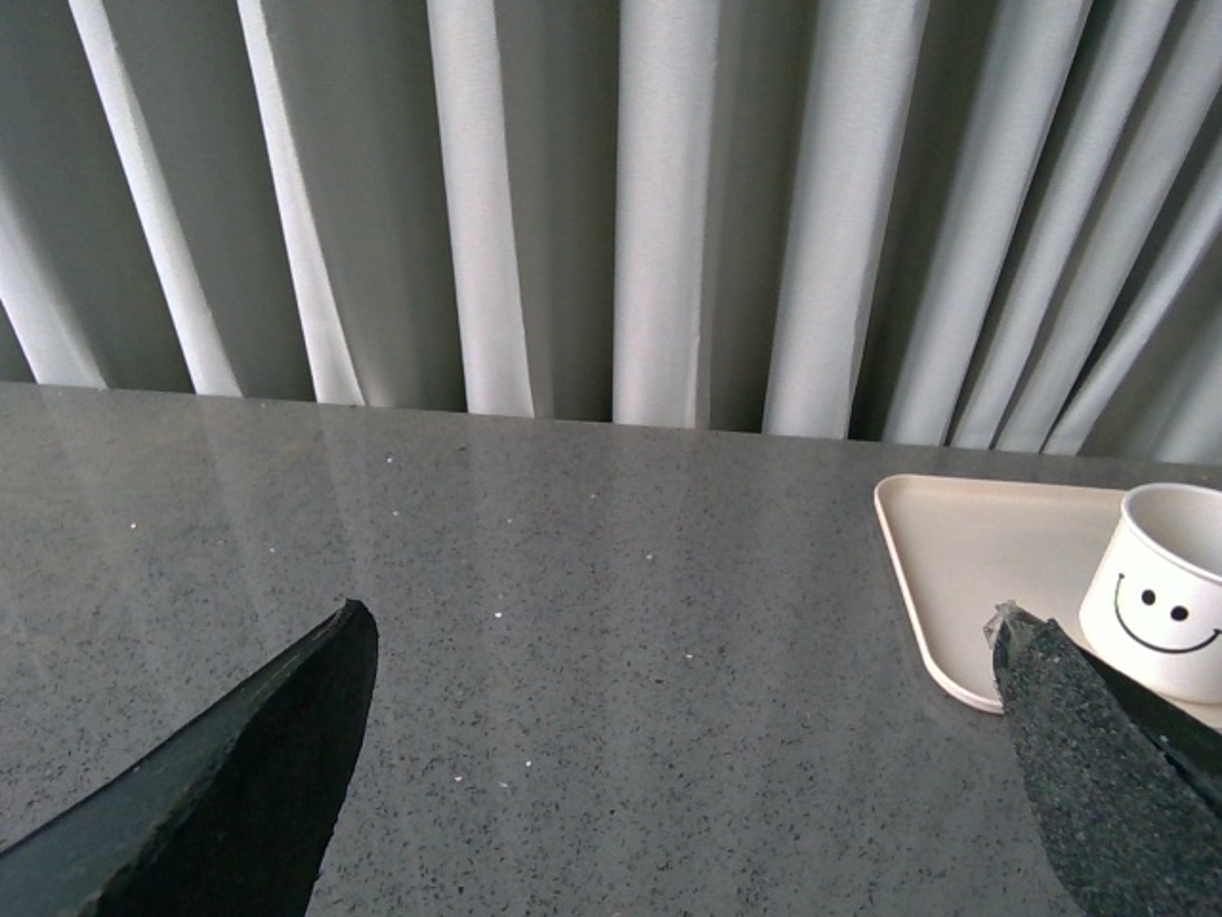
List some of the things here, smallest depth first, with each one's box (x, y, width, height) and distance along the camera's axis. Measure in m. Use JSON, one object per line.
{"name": "white smiley face cup", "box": [1079, 483, 143, 220], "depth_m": 0.393}
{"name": "beige tray", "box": [874, 476, 249, 237], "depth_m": 0.523}
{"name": "gray curtain", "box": [0, 0, 1222, 462], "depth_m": 0.531}

